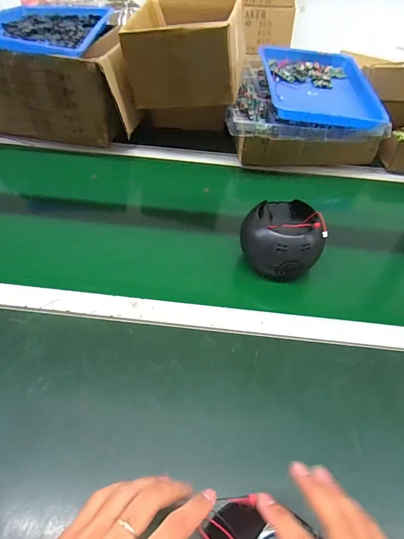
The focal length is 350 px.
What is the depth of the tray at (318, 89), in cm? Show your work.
Opposite edges: (259, 49), (389, 124)
Physical span ≈ 35.5 cm
Span in the image = √((389 - 259)² + (124 - 49)²) = 150 px
Distance from the camera = focal length · physical span / span in the image = 350 · 35.5 / 150 = 82.8 cm
